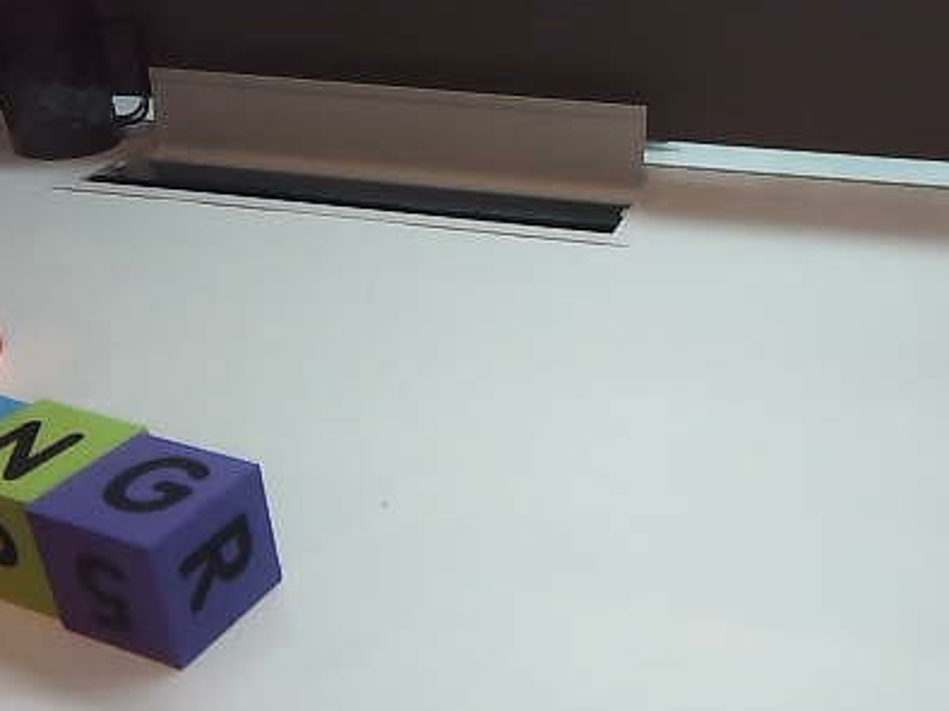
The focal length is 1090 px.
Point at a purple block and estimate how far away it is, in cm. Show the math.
Position in the image: (154, 539)
Endpoints: (60, 613), (264, 485)
Size in the image = sqrt((264 - 60)^2 + (613 - 485)^2) = 241 px
Physical size: about 7.7 cm
Distance from the camera = focal length * physical size / size in the image = 1090 * 7.7 / 241 = 34.8 cm
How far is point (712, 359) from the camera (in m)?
0.532
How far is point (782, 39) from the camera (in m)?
0.706
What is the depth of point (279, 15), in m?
0.774
